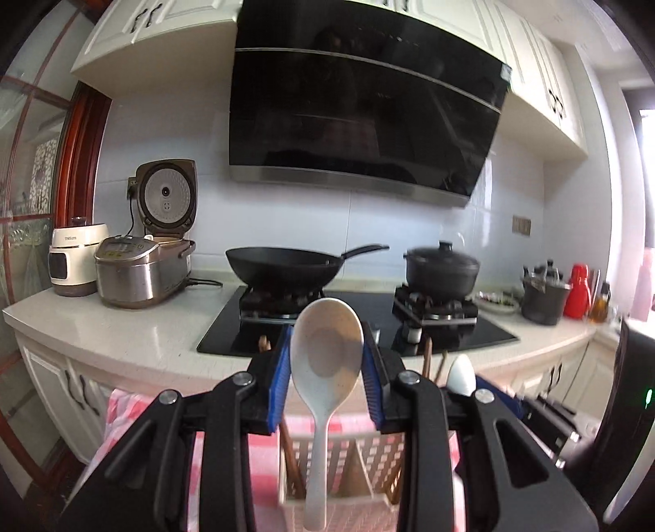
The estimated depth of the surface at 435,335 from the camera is 58.1 centimeters.
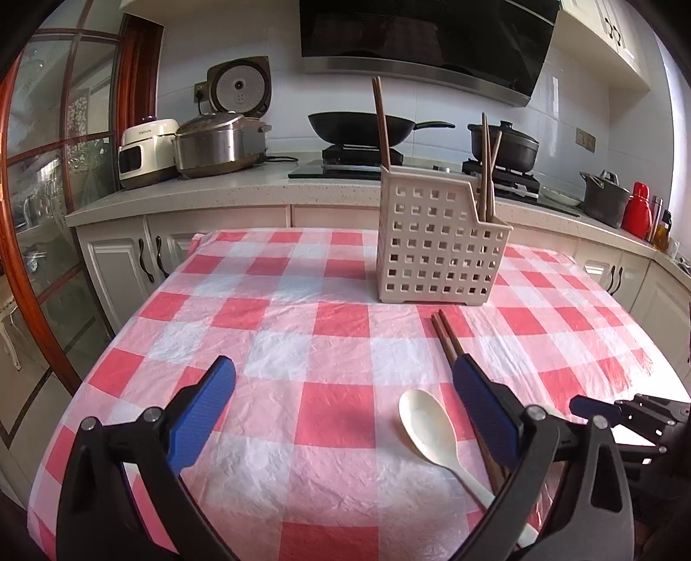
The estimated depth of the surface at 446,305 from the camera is 30.7 centimeters.
